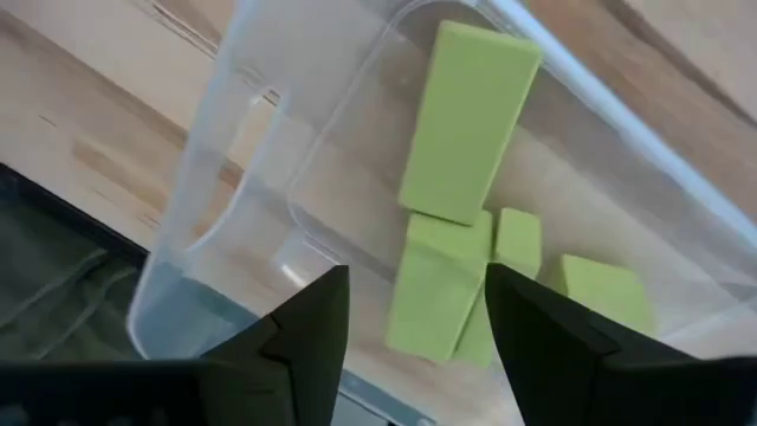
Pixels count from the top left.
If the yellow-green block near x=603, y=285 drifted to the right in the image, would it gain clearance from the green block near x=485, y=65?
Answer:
Yes
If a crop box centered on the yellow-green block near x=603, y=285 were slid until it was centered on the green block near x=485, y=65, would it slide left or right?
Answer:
Left
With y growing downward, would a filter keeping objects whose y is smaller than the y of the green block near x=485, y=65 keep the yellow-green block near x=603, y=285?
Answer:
No
